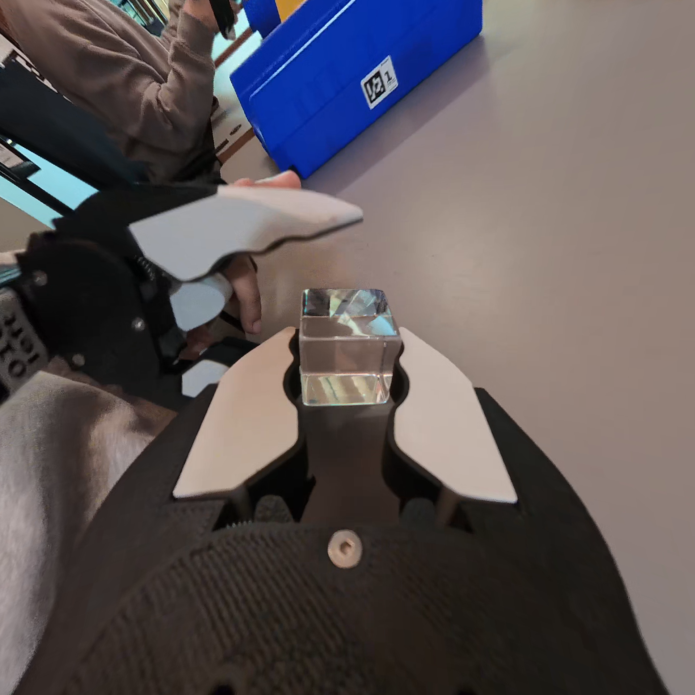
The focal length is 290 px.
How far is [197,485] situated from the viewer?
6.4 centimetres

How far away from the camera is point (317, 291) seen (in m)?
0.13

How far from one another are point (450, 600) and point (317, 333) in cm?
8.3

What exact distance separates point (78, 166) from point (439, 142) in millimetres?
998

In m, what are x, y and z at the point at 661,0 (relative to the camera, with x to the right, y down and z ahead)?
(0.248, -0.275, 0.231)

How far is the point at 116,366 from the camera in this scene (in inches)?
5.77

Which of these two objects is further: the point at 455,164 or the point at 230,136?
the point at 230,136

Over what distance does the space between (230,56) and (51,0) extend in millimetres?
747

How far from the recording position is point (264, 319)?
0.29 meters

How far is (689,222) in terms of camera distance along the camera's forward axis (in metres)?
0.15

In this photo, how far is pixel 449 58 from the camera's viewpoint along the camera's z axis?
0.35m

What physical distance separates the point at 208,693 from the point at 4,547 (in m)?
0.21

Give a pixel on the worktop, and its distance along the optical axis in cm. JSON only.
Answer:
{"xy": [526, 263], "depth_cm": 18.4}

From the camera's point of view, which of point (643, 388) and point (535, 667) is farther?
point (643, 388)

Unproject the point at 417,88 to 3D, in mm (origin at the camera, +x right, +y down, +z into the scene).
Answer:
(86, -315, 355)

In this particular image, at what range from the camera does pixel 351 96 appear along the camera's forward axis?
333 mm

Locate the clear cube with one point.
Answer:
(348, 346)

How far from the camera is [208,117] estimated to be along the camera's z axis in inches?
31.60
